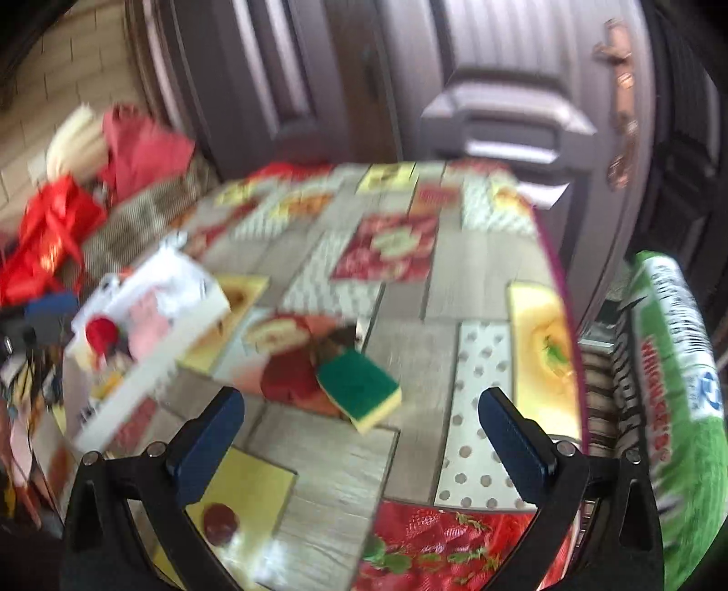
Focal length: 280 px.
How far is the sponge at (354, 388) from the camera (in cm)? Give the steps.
Actual span ≈ 4.4 cm
Edges: (336, 406), (379, 366)
Span in the image = √((379 − 336)² + (406 − 366)²) = 59 px
Distance = focal length × actual span ÷ span in the image = 280 × 4.4 ÷ 59 = 20.9 cm
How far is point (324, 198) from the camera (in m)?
0.511
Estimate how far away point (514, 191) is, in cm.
40.3
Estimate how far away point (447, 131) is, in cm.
65.5
